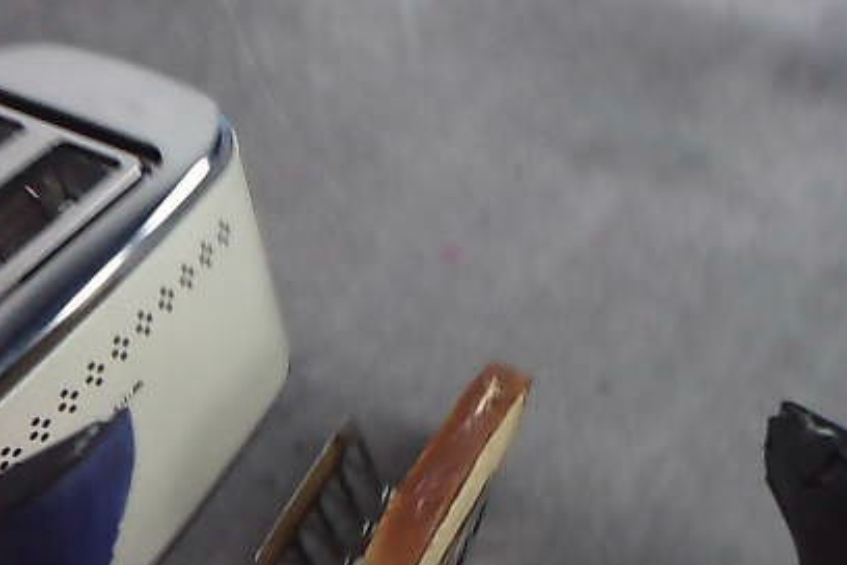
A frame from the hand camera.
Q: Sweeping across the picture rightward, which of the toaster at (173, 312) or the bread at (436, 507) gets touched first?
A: the toaster
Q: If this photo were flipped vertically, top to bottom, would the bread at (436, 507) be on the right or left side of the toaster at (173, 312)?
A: right
